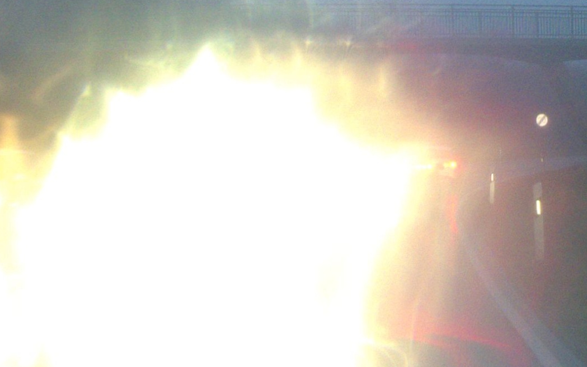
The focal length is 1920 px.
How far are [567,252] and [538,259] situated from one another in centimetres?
41

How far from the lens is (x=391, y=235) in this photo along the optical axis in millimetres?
37446

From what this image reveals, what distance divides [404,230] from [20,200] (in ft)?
37.3

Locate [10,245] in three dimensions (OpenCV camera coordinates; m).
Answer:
(-4.08, 0.89, 27.77)

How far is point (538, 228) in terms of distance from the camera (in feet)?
84.8

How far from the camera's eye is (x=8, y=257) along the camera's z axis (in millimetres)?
27661

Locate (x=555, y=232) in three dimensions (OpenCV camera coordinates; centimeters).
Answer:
(356, 66, 2590)

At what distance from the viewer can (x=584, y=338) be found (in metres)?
15.9

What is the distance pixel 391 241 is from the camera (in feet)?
123

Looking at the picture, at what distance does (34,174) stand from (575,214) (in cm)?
780

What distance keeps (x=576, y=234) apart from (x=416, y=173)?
11.7 m

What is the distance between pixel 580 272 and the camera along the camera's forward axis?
23516mm

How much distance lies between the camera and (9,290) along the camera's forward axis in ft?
91.0

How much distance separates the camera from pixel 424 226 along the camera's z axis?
37361mm

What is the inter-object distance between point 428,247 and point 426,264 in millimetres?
398

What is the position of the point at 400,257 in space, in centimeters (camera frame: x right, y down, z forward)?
(211, 144, 3757)

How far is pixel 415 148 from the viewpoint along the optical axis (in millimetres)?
37391

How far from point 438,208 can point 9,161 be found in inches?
470
